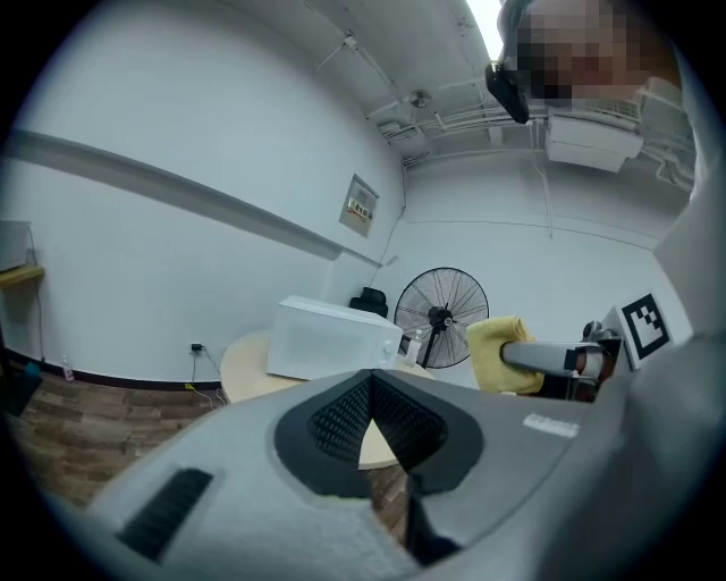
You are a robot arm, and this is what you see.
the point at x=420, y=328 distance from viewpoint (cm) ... 133
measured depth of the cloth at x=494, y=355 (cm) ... 16
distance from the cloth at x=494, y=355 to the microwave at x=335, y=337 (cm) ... 48
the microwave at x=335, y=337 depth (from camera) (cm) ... 56
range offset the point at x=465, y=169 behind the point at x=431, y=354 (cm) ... 42
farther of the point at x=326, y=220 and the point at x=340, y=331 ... point at x=326, y=220
